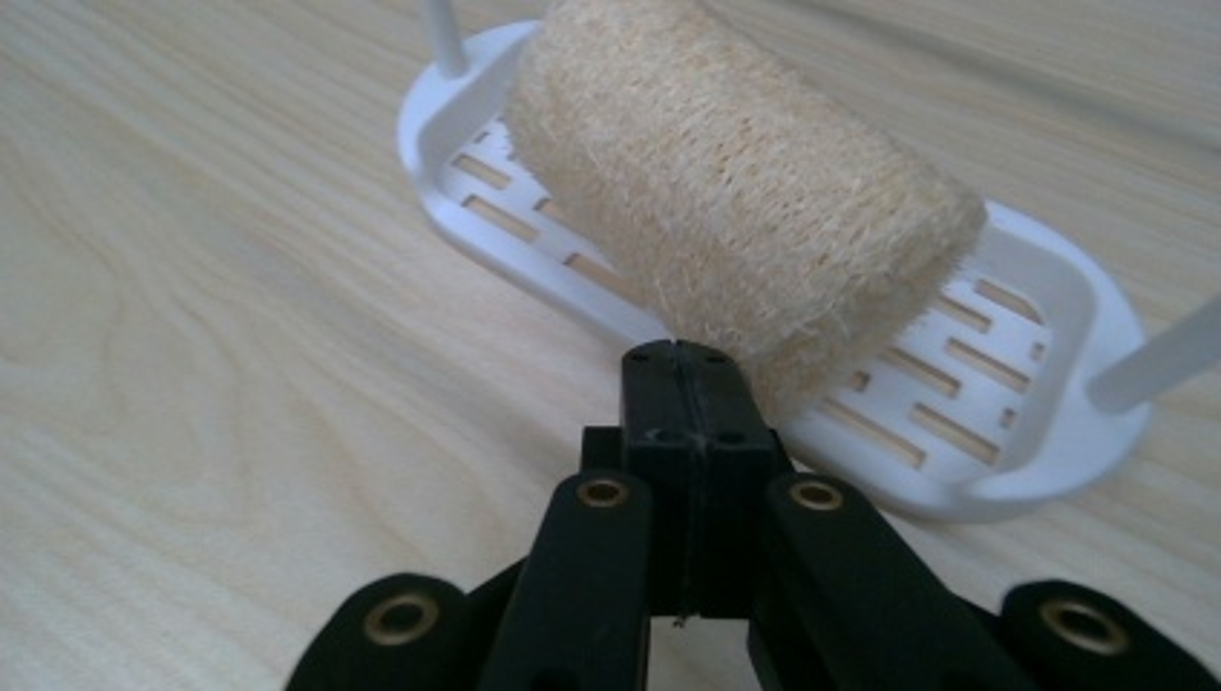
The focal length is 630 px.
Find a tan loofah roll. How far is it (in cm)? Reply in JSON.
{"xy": [787, 231], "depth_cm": 9.4}
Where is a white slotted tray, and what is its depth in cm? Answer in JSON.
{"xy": [963, 427], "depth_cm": 12.4}
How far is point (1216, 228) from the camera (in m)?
0.146
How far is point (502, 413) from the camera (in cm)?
13.1
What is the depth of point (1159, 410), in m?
0.125
